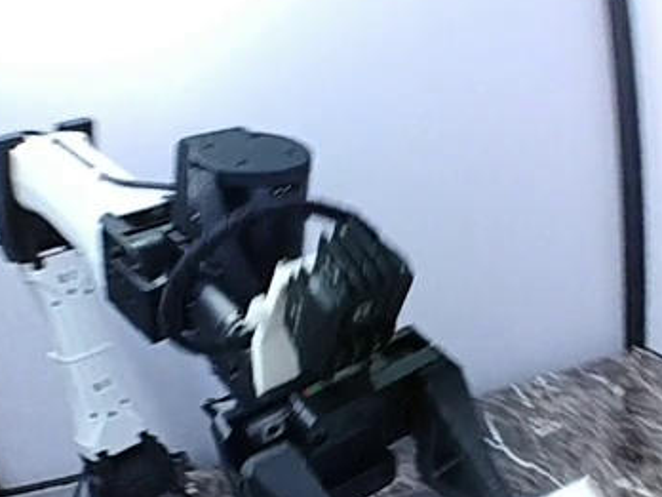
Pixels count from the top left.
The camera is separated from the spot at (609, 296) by 97.1 cm.
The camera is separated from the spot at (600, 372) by 87.6 cm.
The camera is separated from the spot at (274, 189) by 28.5 cm.
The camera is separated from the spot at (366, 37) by 80.3 cm.
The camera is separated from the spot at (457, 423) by 24.9 cm.
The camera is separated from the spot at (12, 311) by 76.7 cm.
